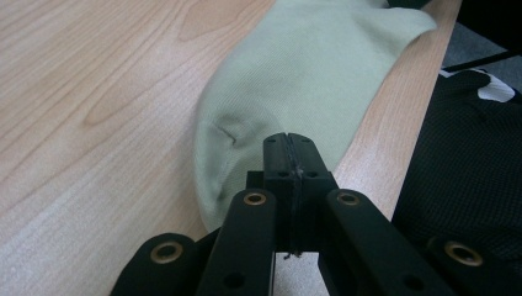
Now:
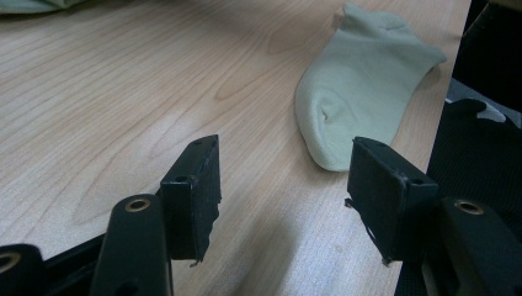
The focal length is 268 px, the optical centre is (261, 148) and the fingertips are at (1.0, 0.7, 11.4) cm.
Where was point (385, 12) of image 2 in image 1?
out of view
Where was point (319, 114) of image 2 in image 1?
[218, 139]
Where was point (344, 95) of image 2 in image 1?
[267, 102]
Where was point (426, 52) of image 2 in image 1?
[408, 18]
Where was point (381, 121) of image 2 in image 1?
[326, 132]
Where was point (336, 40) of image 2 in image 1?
[276, 8]
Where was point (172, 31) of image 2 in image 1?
[31, 16]
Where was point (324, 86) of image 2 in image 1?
[229, 95]
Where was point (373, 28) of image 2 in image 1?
out of view
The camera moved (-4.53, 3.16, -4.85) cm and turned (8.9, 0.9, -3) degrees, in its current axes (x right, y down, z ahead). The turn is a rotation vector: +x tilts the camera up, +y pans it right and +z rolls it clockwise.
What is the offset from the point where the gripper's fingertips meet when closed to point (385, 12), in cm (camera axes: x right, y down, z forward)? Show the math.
Same point in image 1: out of view, so can't triangulate
Estimated depth ≈ 24.0 cm
Right of the camera ≈ 11.3 cm
Down from the camera ≈ -12.2 cm
Offset = (right, down, depth) − fingertips = (11.3, -12.2, 24.0) − (1.0, 0.7, 11.4) = (10.3, -12.9, 12.6) cm
Is that point where the fingertips would close? no
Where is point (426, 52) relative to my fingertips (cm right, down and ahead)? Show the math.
Same point in image 1: (408, 18)
Lens distortion: small
With the camera's turn undone = (408, 18) rotated by (-8.9, -0.9, 3) degrees = (400, 74)
Shift in x = 400 − 426 = -26 px
Pixels from centre = 400 − 261 = 139 px
Depth = (focal length × move right − pixels from centre × move ahead) / shift = (268 × (-4.53) − 139 × (-4.85)) / (-26) = (-1214.04 − (-674.15)) / (-26) = -539.89 / (-26) = 20.8 cm
Right of the camera ≈ 13.0 cm
Down from the camera ≈ -7.5 cm
Offset = (right, down, depth) − fingertips = (13.0, -7.5, 20.8) − (1.0, 0.7, 11.4) = (12.0, -8.2, 9.4) cm
Is that point where the fingertips would close? no
